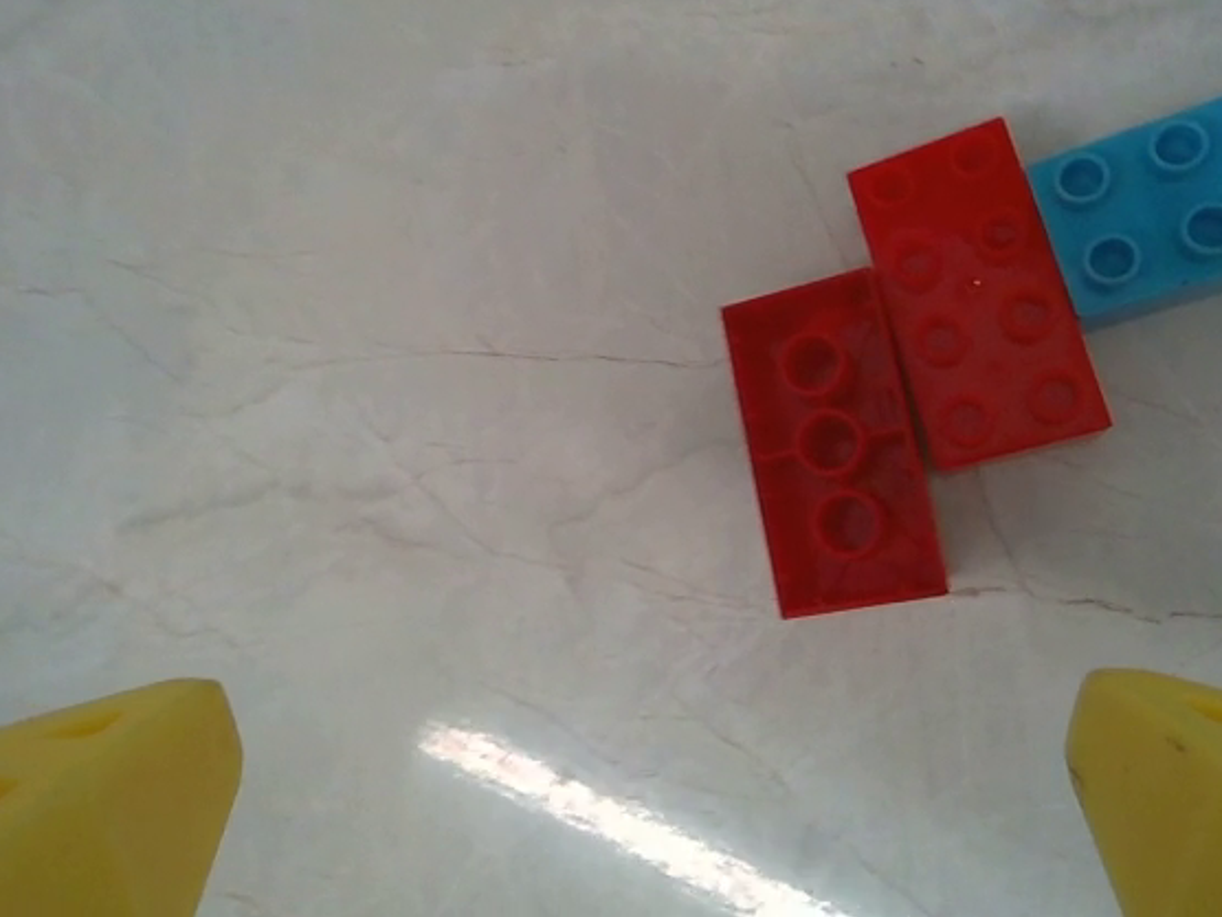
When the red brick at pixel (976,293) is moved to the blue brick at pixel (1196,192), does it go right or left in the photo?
right
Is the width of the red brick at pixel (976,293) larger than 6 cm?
no
